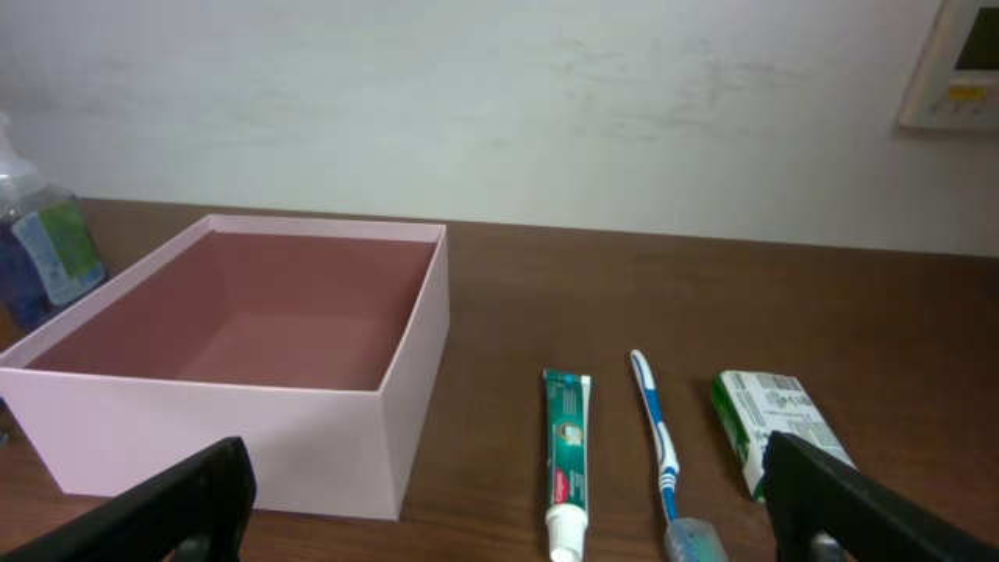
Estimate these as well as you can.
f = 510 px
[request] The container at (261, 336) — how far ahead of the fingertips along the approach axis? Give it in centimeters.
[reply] To be level with the container at (261, 336), the gripper must still advance 28.7 cm.
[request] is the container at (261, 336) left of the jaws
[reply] yes
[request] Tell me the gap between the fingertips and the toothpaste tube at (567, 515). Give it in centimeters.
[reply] Straight-line range from the fingertips to the toothpaste tube at (567, 515): 18.6 cm.
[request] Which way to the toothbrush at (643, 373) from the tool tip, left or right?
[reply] Relative to my fingers, the toothbrush at (643, 373) is on my right.
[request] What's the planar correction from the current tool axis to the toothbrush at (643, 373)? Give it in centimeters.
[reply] To center the toothbrush at (643, 373) on the tool axis, the gripper moves 10.7 cm to the right and 14.5 cm down.
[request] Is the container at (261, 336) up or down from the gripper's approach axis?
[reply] In gripper coordinates, pointing straight at the container at (261, 336) requires the gripper to move down.
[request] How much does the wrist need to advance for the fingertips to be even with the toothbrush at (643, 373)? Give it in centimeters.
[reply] Measured along the approach axis, the fingertips are short of the toothbrush at (643, 373) by 23.6 cm.
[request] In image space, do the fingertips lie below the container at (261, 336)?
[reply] Yes.
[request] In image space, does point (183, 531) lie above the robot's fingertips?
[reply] No.
